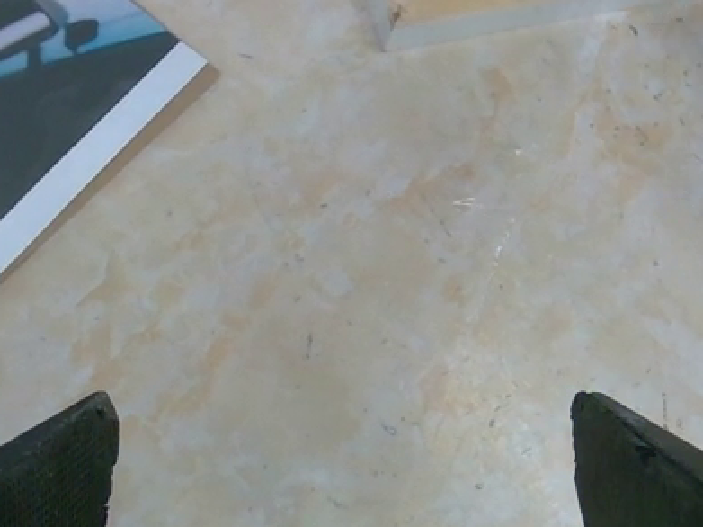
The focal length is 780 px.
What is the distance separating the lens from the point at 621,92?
0.41 meters

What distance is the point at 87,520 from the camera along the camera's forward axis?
12.8 centimetres

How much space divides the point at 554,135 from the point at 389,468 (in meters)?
0.19

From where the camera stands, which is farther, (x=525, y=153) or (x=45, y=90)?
(x=525, y=153)

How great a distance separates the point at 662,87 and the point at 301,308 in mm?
228

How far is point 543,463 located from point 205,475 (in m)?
0.15

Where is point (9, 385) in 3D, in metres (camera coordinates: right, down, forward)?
(-0.143, 0.051, 0.320)

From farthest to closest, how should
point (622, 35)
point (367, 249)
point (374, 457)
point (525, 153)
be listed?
1. point (622, 35)
2. point (525, 153)
3. point (367, 249)
4. point (374, 457)

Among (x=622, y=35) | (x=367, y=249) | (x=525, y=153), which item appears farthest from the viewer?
(x=622, y=35)

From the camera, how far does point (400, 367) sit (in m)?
0.35

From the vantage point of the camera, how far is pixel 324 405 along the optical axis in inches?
13.32

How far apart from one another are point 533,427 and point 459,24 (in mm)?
199

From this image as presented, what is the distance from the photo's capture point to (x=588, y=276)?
1.236 ft

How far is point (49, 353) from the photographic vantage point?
327mm

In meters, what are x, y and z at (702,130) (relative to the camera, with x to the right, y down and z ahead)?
(0.184, -0.069, 0.412)

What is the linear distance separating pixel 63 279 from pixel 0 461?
245 mm

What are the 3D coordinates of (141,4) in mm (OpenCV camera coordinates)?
(-102, -125, 383)

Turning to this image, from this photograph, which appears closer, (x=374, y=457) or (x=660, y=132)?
(x=374, y=457)

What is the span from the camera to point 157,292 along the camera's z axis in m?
0.34

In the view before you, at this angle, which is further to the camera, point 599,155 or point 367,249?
point 599,155

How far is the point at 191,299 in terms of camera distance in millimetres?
343

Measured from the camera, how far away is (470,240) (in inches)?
14.68

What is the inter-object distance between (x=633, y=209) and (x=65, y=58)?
0.28 meters
